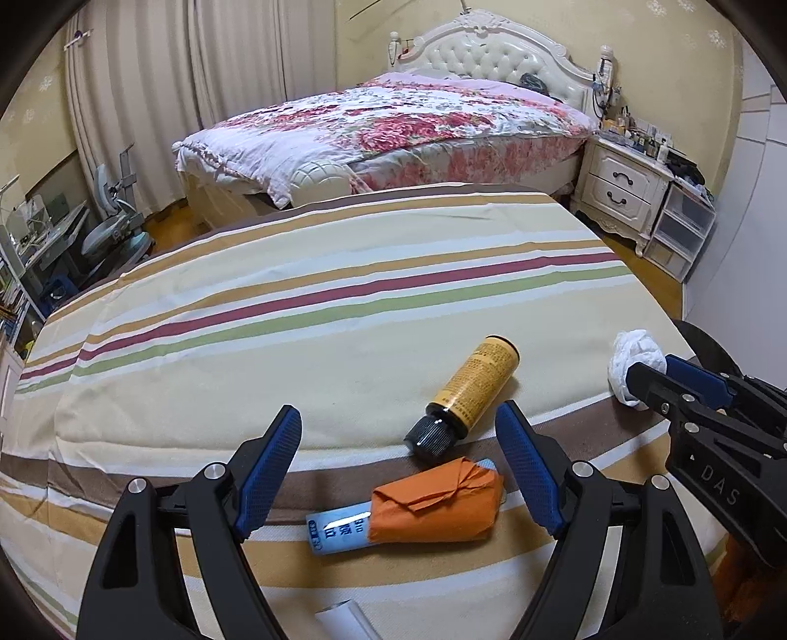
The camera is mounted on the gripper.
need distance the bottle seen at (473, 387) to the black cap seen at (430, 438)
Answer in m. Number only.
0.031
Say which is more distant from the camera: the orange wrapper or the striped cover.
striped cover
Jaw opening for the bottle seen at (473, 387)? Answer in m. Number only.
0.022
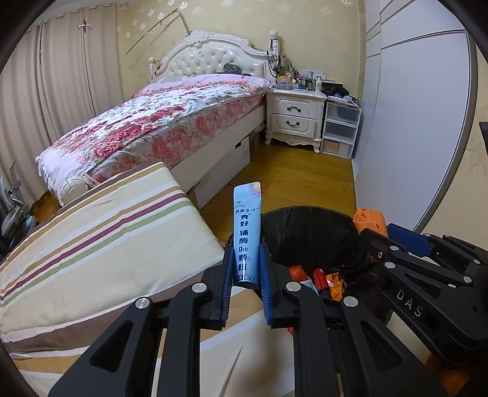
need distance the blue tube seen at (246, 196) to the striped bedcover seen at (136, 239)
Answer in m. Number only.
0.150
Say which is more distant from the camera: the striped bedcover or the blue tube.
striped bedcover
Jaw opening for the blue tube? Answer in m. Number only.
0.017
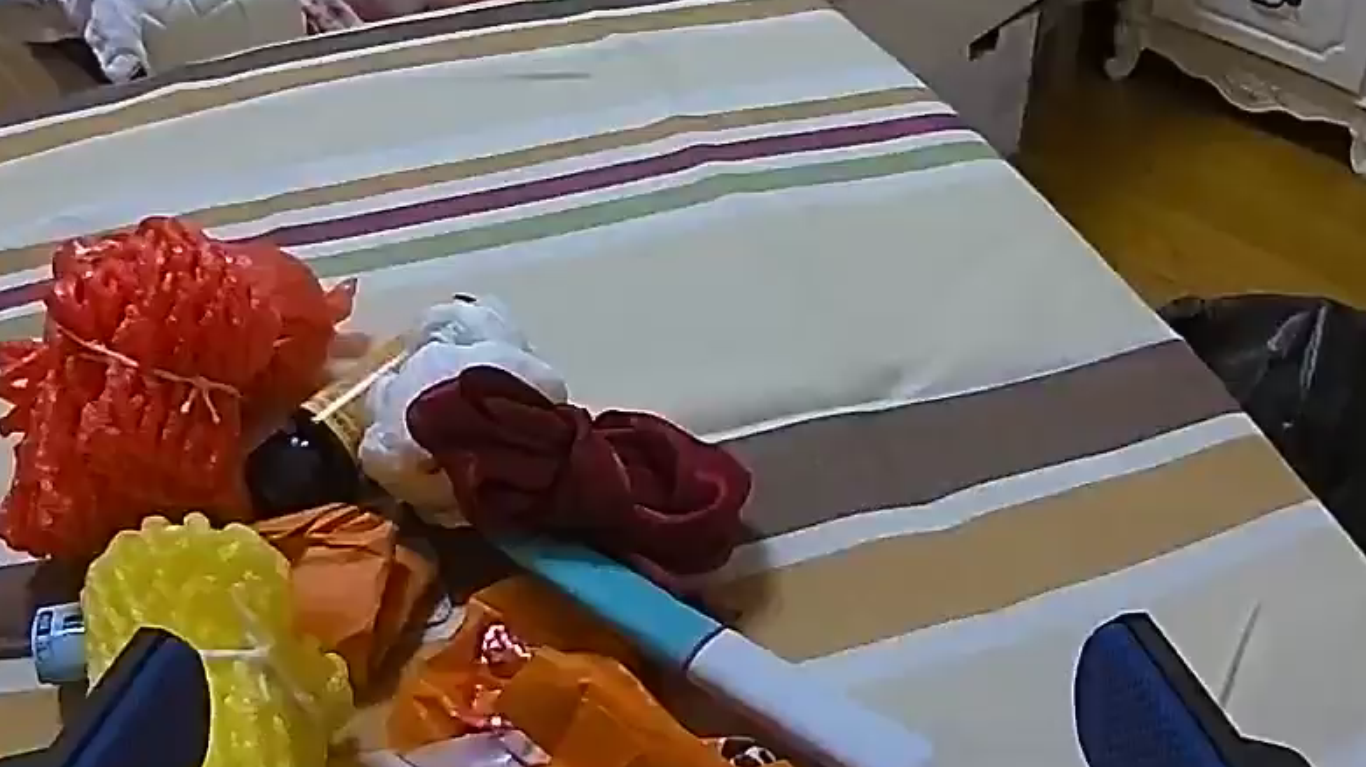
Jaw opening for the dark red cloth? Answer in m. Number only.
0.024
